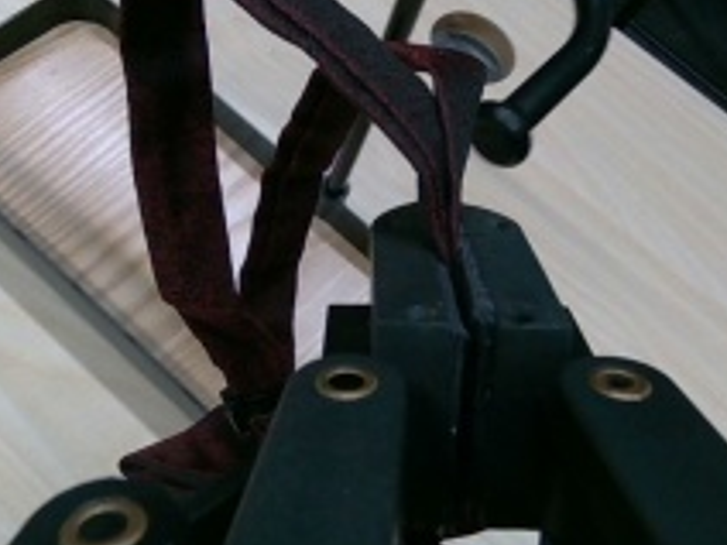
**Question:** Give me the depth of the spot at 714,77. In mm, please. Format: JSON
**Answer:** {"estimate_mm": 1375}

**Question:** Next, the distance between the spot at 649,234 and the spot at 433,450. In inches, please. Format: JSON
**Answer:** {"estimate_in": 13.3}

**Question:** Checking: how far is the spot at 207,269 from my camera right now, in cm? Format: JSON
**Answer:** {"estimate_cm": 13.8}

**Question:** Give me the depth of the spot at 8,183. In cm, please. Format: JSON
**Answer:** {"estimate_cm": 29.7}

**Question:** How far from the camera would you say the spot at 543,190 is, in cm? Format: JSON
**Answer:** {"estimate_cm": 37.9}

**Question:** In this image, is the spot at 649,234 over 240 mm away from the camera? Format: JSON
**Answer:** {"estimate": true}

